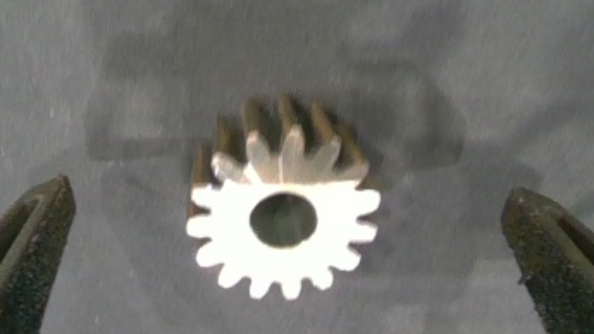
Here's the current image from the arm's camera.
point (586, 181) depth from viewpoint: 6.3 inches
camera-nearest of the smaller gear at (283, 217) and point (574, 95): the smaller gear at (283, 217)
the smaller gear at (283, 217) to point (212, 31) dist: 1.8 inches
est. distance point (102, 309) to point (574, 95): 5.5 inches
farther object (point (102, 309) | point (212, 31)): point (102, 309)
